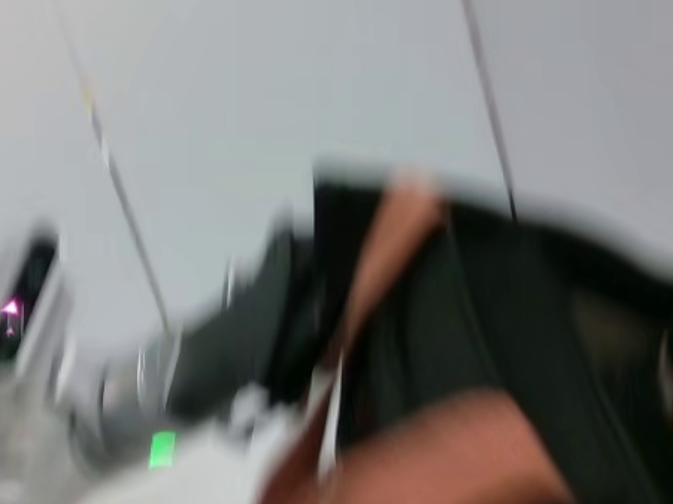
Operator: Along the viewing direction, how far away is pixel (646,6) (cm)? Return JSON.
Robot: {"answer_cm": 74.7}
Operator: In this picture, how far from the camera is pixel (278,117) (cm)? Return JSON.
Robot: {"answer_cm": 91.2}
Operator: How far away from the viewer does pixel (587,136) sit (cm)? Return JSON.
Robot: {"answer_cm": 87.0}
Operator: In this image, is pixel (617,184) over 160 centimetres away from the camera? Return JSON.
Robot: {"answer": false}
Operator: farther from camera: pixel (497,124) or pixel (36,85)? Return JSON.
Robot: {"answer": "pixel (497,124)"}
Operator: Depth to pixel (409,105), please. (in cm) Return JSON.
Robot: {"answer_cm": 96.1}
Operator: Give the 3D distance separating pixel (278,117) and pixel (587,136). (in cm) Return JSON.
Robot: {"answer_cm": 30.3}
